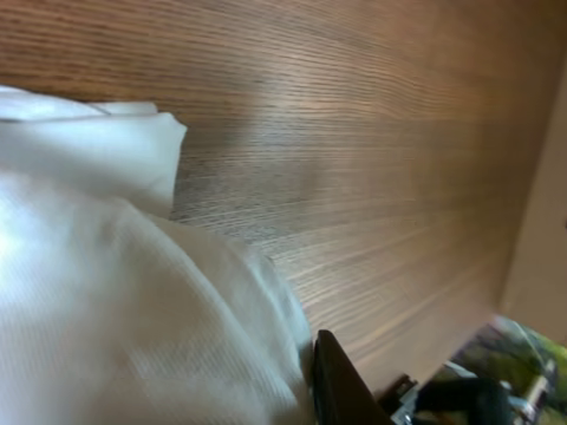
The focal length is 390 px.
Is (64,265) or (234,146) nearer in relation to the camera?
(64,265)

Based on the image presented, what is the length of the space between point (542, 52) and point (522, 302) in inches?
18.51

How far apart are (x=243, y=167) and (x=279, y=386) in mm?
169

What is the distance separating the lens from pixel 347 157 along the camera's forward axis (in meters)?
0.297

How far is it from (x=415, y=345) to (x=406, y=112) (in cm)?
32.3

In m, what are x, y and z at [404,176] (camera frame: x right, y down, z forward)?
(0.116, -0.035, 0.363)

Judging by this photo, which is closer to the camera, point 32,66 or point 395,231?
point 32,66

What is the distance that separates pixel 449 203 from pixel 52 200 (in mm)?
421

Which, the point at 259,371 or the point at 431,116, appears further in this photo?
the point at 431,116

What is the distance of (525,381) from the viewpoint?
74.04 inches

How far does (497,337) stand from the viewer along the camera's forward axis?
6.665ft

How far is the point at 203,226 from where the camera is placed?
8.83 inches

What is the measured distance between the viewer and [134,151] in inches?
7.17

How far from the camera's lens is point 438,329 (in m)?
0.555

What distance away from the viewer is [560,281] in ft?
2.227

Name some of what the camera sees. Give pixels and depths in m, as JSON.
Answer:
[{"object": "white cloth", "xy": [64, 272], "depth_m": 0.129}]

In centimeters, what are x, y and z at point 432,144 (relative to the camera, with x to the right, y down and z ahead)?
(15.3, -6.9, 38.5)

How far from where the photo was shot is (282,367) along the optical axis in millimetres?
84
